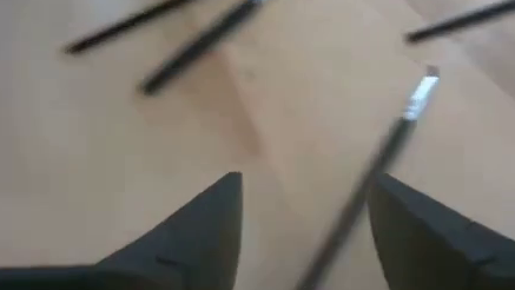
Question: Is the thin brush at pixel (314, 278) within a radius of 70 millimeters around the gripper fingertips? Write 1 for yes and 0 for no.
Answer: 1

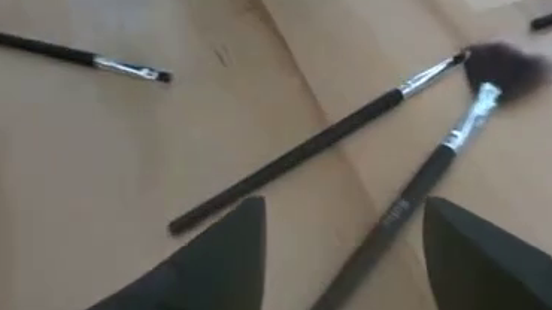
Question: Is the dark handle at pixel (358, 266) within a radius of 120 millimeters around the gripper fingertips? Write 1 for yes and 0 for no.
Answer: 1

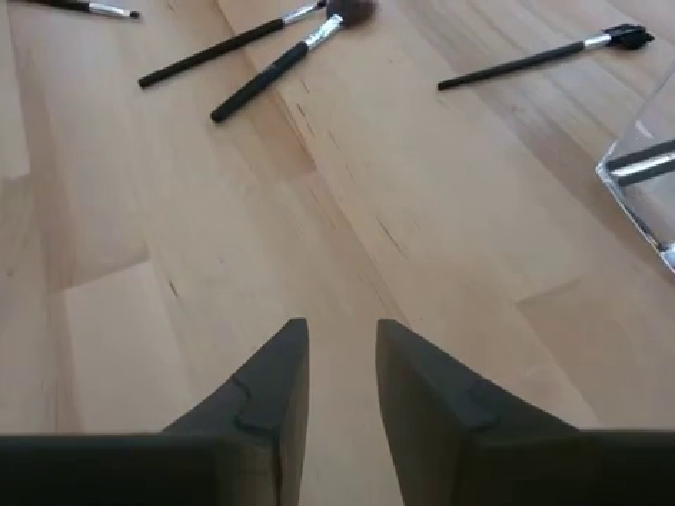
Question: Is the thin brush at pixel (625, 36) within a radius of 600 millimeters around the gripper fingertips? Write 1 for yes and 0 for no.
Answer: 1

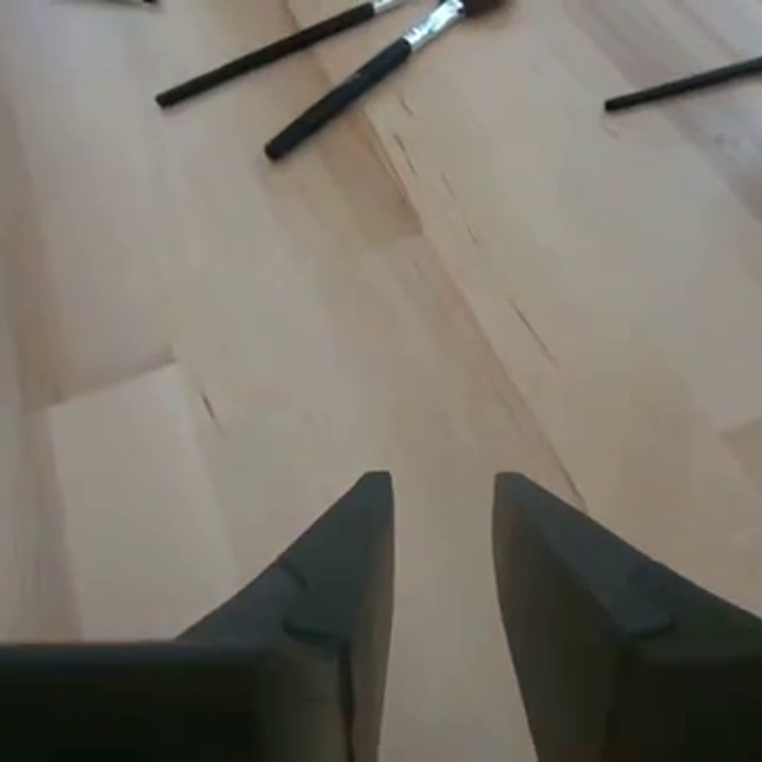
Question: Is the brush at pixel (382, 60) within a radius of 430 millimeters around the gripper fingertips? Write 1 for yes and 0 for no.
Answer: 1

